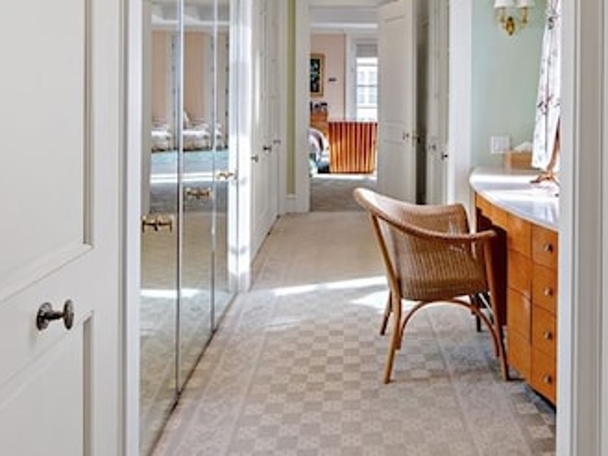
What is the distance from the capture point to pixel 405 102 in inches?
257

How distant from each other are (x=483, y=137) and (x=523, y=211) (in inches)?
71.7

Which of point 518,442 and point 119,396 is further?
point 518,442

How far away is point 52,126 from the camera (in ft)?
4.55

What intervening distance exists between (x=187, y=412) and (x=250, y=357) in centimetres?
62

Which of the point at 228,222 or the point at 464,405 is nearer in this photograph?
the point at 464,405

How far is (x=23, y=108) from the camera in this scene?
1241 millimetres

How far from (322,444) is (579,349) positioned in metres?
0.97

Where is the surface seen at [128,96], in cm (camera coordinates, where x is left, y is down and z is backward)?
(44, -33, -182)

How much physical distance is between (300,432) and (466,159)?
237 centimetres

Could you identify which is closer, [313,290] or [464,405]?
[464,405]

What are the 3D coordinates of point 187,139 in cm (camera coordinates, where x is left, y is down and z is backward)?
(47, -37, -295)

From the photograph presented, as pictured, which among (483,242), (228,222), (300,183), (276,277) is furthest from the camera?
(300,183)

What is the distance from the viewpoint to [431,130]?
586cm

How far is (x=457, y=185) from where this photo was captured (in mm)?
4326

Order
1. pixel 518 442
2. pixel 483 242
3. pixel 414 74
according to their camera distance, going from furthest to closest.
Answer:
pixel 414 74, pixel 483 242, pixel 518 442

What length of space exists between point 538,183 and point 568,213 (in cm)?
164

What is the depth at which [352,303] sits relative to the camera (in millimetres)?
4147

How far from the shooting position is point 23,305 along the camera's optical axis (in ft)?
4.18

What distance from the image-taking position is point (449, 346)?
338cm

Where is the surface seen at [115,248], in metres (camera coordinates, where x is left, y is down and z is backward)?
(0.45, 0.05, -1.80)

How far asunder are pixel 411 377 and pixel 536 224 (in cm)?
92

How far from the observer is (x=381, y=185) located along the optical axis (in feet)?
24.2
